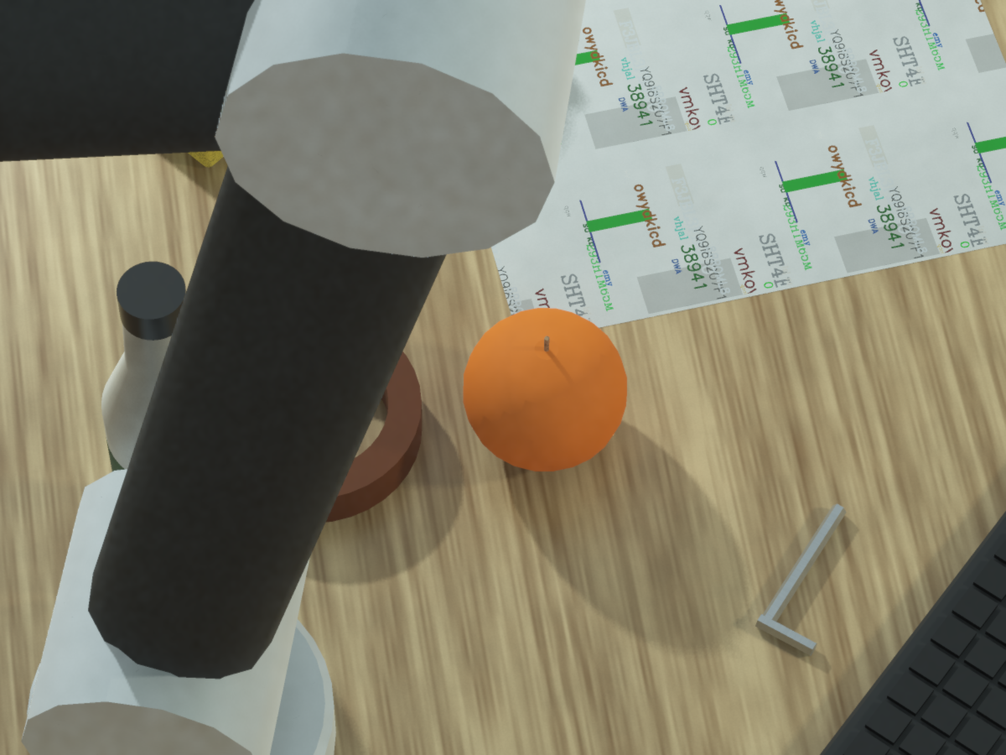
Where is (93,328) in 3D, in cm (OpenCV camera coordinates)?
(-20.9, -2.5, 173.9)

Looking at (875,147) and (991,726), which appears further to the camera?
(875,147)

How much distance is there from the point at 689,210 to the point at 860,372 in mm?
130

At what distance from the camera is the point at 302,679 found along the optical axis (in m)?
1.597

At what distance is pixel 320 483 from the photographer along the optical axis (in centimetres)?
133.0

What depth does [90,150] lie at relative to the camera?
1129 millimetres

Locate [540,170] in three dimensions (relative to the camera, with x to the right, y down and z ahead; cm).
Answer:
(1.2, -6.5, 107.7)

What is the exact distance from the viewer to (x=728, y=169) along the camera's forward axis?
1.795m

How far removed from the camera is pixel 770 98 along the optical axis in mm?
1819

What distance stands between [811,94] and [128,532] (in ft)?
1.858

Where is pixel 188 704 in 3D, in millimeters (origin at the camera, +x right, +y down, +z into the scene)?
(-135, 140, 1463)

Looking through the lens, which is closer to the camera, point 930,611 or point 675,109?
point 930,611

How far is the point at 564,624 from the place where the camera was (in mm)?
1653

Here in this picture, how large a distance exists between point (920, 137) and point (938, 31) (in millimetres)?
72

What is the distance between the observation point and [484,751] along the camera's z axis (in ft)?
5.305

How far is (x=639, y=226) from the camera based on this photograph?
69.87 inches

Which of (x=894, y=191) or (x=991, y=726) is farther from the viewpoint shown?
(x=894, y=191)

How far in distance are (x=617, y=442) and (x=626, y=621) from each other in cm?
10.1

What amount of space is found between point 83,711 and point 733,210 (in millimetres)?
491

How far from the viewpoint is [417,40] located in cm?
104.3

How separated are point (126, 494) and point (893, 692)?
1.364 ft
